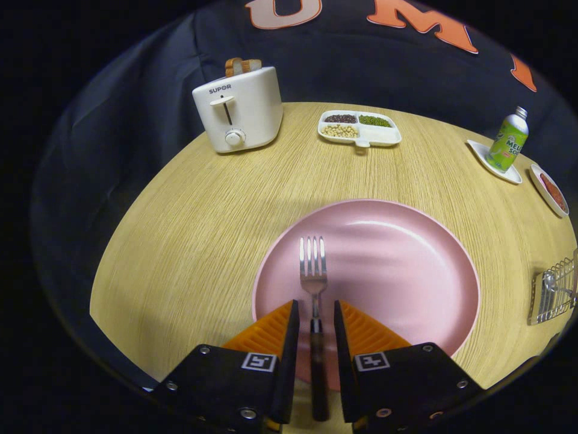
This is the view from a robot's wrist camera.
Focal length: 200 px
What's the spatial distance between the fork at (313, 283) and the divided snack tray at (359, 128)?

327 mm

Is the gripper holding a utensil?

Yes, it is.

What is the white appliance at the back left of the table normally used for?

It is used for toasting slices of bread.

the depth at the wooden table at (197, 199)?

274 mm

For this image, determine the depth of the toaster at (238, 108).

251 mm

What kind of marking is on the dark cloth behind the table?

It has large orange letters with pale outlines.

